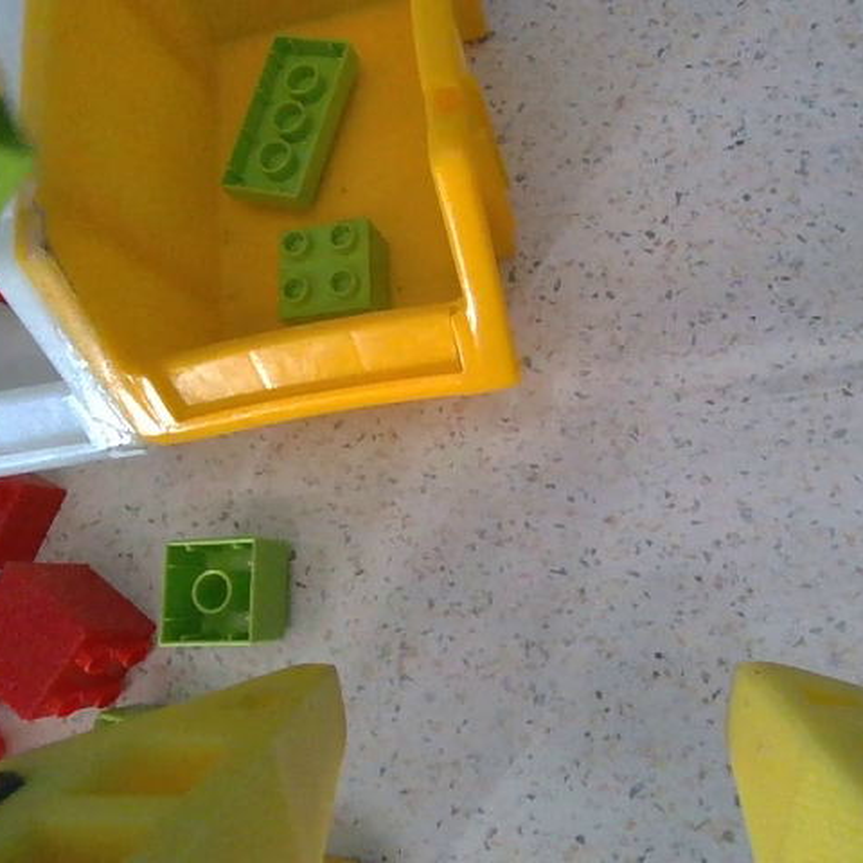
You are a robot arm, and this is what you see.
<question>is the robot's hand on the left or right of the loose lime brick seen at (225, 590) in this shot? Answer in JSON.</question>
<answer>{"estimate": "right"}</answer>
<question>Picture the gripper moving 70 millimeters forward the way it points: would its fingertips end up short of the loose lime brick seen at (225, 590)? Answer in JSON.</question>
<answer>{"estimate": true}</answer>
<question>Alignment check: must the red bricks move left or right in the picture to be in line with the fixed gripper? Answer in JSON.</question>
<answer>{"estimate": "right"}</answer>
<question>i'm wondering: would 40 millimeters forward leave the fingertips short of the red bricks? Answer in JSON.</question>
<answer>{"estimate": true}</answer>
